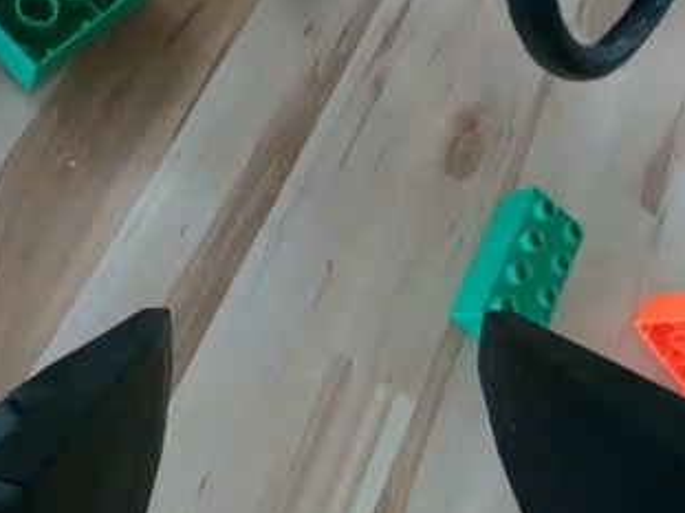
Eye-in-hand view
Q: Looking at this photo, is the surface at (31, 318) or the surface at (609, 346) farther from where the picture was taken?
A: the surface at (609, 346)
Q: How far away from the viewer does the surface at (503, 84) sit? Roughly is fine.
A: 34 centimeters
Q: Give the depth of the surface at (95, 58) relative to the camera. Roughly is fine.
A: 24 centimeters
Q: Quick sanity check: the surface at (653, 190) more than 68 centimeters out from the camera?
A: no
Q: Depth to the surface at (419, 393), please. Roughly is fine.
A: 29 centimeters
Q: Range to the surface at (106, 437)? Roughly is fine.
A: 7 centimeters
